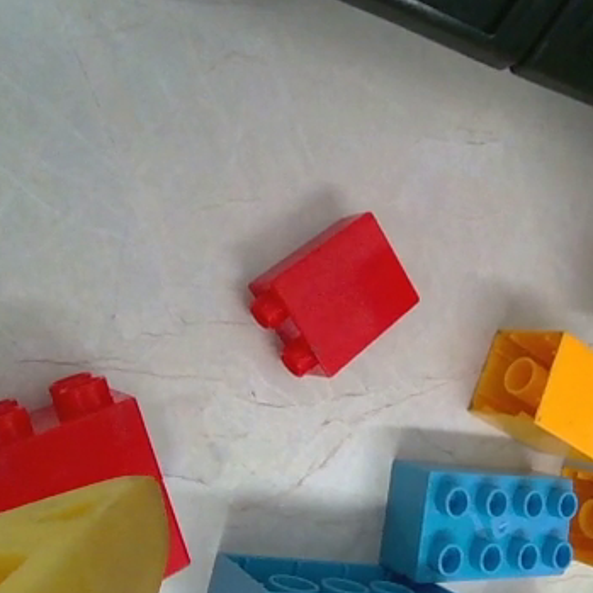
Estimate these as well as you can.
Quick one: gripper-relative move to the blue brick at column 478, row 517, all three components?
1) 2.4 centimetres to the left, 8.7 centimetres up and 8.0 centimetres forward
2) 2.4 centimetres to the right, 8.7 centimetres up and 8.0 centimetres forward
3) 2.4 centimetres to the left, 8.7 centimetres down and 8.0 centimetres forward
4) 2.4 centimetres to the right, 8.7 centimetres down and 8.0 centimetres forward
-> 4
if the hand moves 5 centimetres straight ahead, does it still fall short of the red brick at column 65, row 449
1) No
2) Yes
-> 1
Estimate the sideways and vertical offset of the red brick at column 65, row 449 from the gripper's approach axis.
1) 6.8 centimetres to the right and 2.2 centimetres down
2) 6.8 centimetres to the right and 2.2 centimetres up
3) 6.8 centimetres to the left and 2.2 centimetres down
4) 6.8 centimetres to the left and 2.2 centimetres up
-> 3
